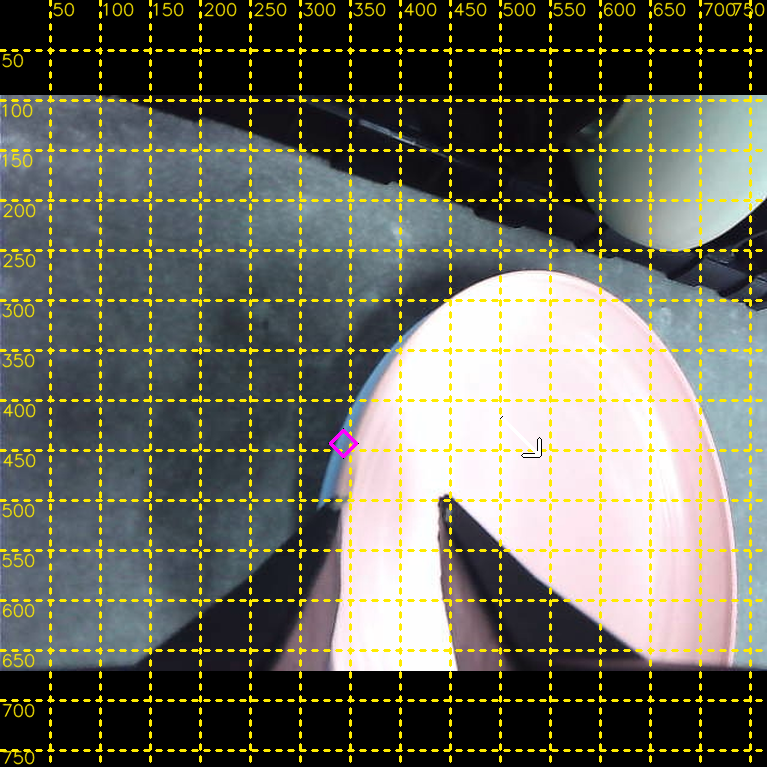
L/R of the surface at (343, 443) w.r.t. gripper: left
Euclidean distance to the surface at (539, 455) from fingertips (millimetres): 113
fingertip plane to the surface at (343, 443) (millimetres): 22
